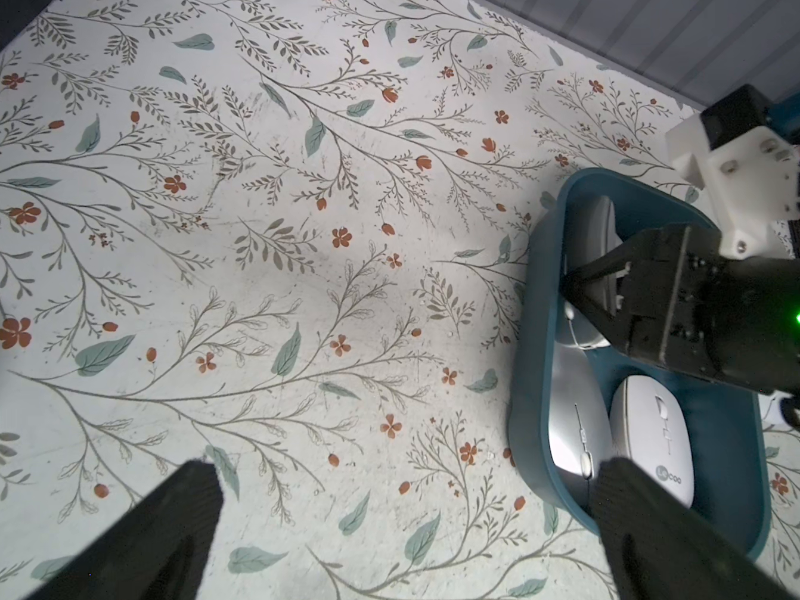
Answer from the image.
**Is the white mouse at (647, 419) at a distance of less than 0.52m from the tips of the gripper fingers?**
Yep

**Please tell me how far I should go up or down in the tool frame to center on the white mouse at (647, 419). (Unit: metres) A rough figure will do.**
Down: 0.15m

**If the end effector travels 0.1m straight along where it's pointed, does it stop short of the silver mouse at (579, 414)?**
Yep

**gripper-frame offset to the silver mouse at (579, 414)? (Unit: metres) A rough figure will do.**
Right: 0.12m, down: 0.13m, forward: 0.14m

